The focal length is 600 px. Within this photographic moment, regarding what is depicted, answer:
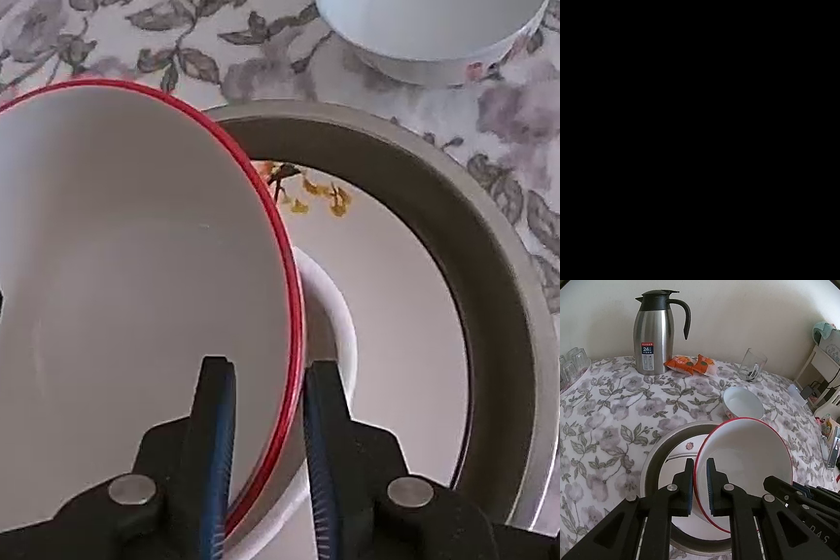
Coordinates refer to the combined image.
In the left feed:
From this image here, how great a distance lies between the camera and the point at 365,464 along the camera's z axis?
0.091 m

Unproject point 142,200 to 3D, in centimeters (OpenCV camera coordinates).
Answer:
(-3.7, -2.1, 15.6)

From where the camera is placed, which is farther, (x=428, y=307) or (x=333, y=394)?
(x=428, y=307)

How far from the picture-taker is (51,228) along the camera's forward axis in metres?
0.159

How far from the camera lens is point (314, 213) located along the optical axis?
0.751 feet

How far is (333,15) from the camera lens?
0.261m

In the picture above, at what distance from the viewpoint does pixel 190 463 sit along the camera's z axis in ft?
0.290

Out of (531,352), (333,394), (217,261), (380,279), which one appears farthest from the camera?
(380,279)

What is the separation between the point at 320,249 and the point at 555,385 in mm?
103

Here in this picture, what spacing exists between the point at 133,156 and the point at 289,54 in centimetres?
20.3

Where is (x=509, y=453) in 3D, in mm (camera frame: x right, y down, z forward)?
(69, 54, 167)

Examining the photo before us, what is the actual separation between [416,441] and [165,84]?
262mm

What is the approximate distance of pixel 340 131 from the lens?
22.4 centimetres

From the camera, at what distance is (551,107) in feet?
0.849

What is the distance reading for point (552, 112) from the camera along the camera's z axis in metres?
0.258

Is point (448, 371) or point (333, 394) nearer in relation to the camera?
point (333, 394)

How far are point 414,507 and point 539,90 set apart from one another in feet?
0.815

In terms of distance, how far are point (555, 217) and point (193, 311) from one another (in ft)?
0.564

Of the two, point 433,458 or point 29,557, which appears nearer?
point 29,557

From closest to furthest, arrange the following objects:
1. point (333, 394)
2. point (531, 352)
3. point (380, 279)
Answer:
point (333, 394)
point (531, 352)
point (380, 279)

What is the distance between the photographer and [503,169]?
25.8 cm

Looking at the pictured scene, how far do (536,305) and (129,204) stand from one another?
12.7 cm

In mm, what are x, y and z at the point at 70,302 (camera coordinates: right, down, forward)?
(-60, 7, 164)
